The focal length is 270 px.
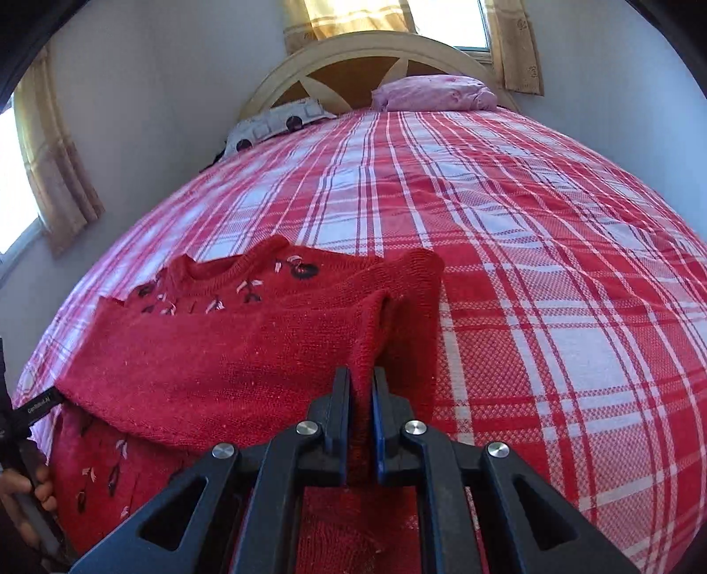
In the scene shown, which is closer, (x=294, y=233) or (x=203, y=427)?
(x=203, y=427)

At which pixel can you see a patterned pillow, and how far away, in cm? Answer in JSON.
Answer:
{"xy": [274, 119], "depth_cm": 108.8}

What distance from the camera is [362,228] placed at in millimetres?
261

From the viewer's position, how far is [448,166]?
35.1 centimetres

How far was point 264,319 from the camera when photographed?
0.535 feet

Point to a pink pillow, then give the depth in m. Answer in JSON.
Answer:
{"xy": [433, 93], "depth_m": 0.878}

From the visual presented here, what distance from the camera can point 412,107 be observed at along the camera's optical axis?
3.066 ft

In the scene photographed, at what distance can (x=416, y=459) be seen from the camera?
6.6 centimetres

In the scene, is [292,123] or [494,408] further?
[292,123]

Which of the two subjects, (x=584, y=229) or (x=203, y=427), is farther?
(x=584, y=229)

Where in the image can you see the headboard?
(354, 53)

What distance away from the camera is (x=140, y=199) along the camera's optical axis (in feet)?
4.16

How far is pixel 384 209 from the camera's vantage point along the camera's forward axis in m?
0.28

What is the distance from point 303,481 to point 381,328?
84 mm

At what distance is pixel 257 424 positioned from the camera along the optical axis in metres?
0.12

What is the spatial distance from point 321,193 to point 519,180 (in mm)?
277

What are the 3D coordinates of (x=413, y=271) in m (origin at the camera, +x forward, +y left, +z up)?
(0.161, -0.034, 0.019)

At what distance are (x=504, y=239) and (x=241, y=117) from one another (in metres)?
1.94

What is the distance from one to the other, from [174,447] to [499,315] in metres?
0.20

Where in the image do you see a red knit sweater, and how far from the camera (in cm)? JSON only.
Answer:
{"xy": [230, 349], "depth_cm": 15.1}

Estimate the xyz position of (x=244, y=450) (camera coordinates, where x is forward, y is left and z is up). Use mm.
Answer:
(67, 33, -43)
